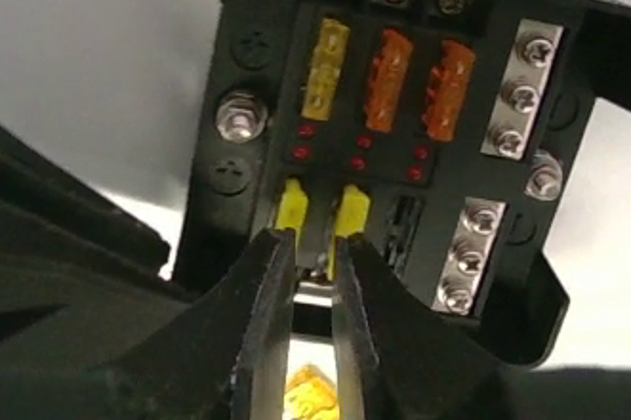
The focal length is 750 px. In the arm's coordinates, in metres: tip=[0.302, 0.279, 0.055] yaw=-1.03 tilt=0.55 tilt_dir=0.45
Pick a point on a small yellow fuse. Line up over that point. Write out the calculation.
Small yellow fuse: pixel (311, 399)
Where the gripper would land: (296, 229)
Gap right in the image ≈ 0.004 m
Gap up in the image ≈ -0.064 m
Image right, in the arm's axes = (cos(yaw), sin(yaw)) = (cos(-1.03), sin(-1.03)) = (0.515, -0.857)
Image up, in the arm's axes = (-sin(yaw), cos(yaw)) = (0.857, 0.515)
Move = gap right × image right + gap up × image up = 0.004 × (0.515, -0.857) + (-0.064) × (0.857, 0.515) = (-0.053, -0.036) m
New position = tip + move = (0.302, 0.279) + (-0.053, -0.036) = (0.249, 0.243) m
Distance to move = √((-0.053)² + (-0.036)²) = 0.064 m
Lined up already (within 0.02 m)? 0.064 ≥ 0.02, so no
